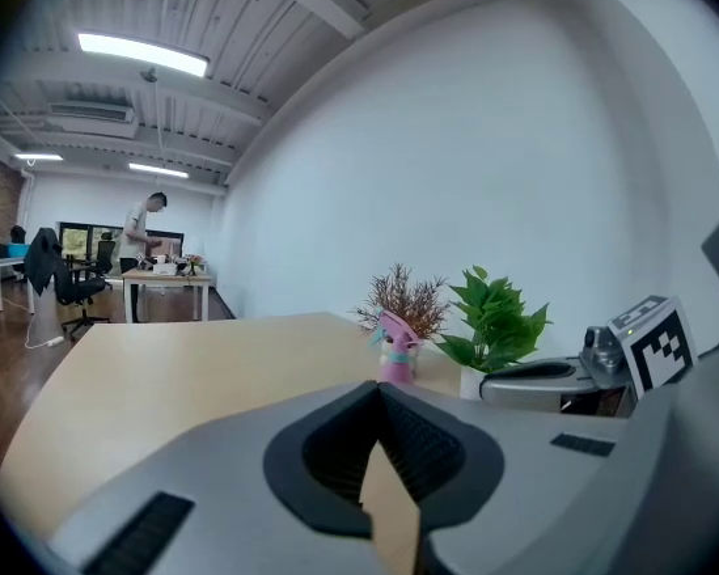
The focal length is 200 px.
Query: What's the spatial distance between the point at column 258, row 329 and the point at column 218, row 169? I need it in centimeters.
Result: 518.3 centimeters
Query: What's the distance to the point at column 544, row 159 from the camera position? I need it in centimeters.
Result: 42.3 centimeters
Query: What's the camera depth reading for the point at column 405, row 121? I need it in centimeters.
Result: 80.5 centimeters
